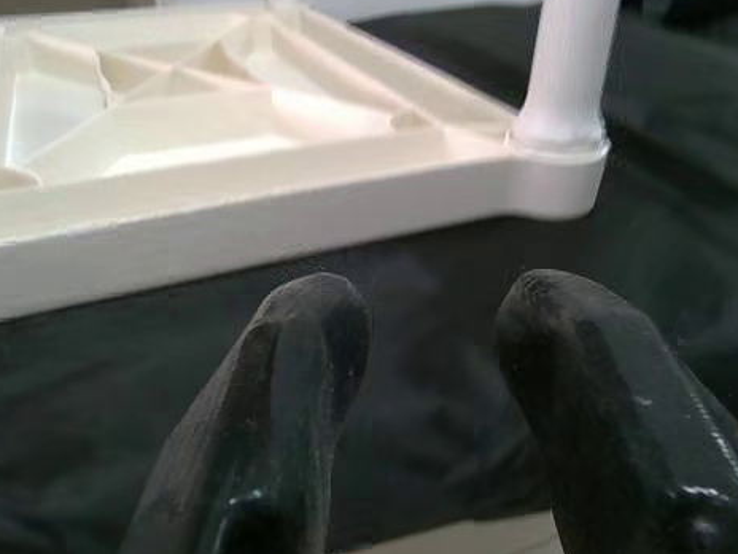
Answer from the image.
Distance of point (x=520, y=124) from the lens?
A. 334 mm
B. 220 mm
A
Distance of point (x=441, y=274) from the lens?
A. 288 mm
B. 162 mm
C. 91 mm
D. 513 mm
A
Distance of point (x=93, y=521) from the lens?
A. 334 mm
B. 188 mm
B
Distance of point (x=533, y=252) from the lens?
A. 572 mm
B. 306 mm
B
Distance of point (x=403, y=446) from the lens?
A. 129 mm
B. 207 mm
B
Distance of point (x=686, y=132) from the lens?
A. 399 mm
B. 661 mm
A
